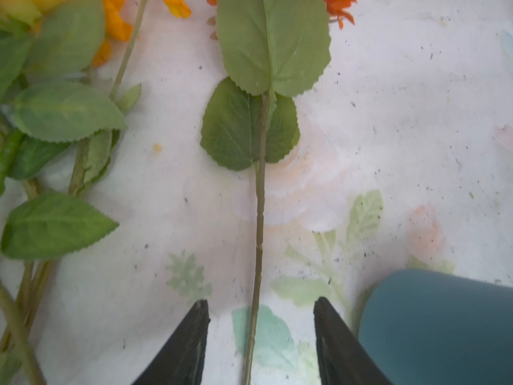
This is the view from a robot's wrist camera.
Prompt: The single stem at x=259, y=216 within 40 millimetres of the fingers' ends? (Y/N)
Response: N

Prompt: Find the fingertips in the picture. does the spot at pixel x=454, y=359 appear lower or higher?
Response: lower

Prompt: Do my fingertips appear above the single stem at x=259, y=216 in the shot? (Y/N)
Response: N

